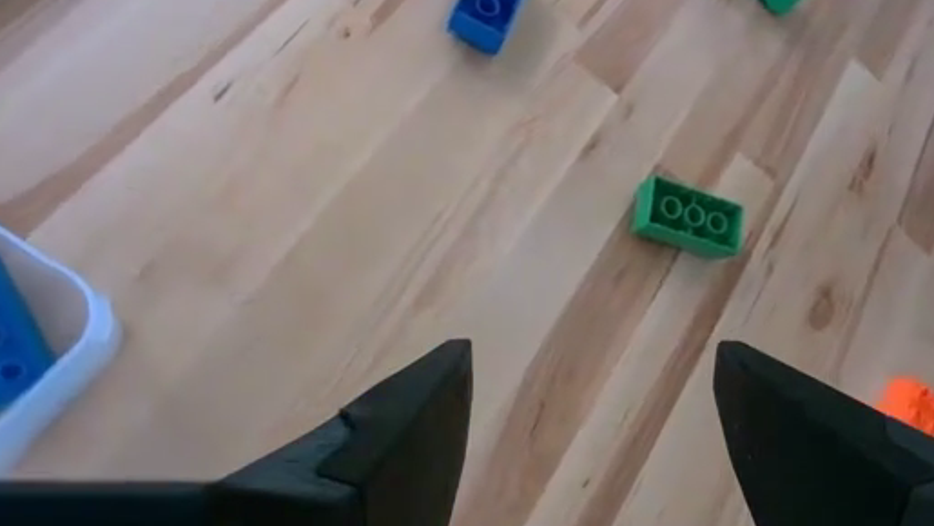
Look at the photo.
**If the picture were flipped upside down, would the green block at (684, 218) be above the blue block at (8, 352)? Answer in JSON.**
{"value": "no"}

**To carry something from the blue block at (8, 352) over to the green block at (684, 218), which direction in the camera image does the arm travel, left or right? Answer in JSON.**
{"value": "right"}

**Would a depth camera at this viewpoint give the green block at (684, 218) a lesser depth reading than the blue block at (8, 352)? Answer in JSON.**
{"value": "no"}

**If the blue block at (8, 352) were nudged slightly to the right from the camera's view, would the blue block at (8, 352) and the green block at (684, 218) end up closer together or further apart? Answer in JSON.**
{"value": "closer together"}

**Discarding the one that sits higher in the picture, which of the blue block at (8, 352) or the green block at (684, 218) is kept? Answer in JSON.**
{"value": "the blue block"}

